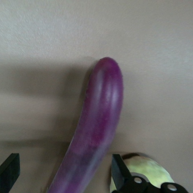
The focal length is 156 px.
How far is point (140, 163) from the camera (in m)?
0.195
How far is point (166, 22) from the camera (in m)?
0.173
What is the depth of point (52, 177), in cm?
19.9
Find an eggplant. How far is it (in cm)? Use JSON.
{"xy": [96, 128], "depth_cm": 14.5}
